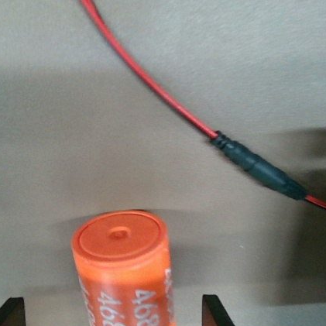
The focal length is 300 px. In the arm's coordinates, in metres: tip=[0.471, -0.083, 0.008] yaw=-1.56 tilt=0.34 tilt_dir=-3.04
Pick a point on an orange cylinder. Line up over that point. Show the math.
Orange cylinder: at (125, 291)
Where the gripper would land: (115, 302)
Gap right in the image ≈ 0.006 m
Gap up in the image ≈ 0.029 m
Image right, in the arm's axes = (cos(yaw), sin(yaw)) = (cos(-1.56), sin(-1.56)) = (0.011, -1.000)
Image up, in the arm's axes = (-sin(yaw), cos(yaw)) = (1.000, 0.011)
Move = gap right × image right + gap up × image up = 0.006 × (0.011, -1.000) + 0.029 × (1.000, 0.011) = (0.029, -0.006) m
Target = tip + move = (0.471, -0.083) + (0.029, -0.006) = (0.500, -0.089) m
Distance to move = √(0.029² + (-0.006)²) = 0.030 m
Already lined up (within 0.02 m)? 0.030 ≥ 0.02, so no
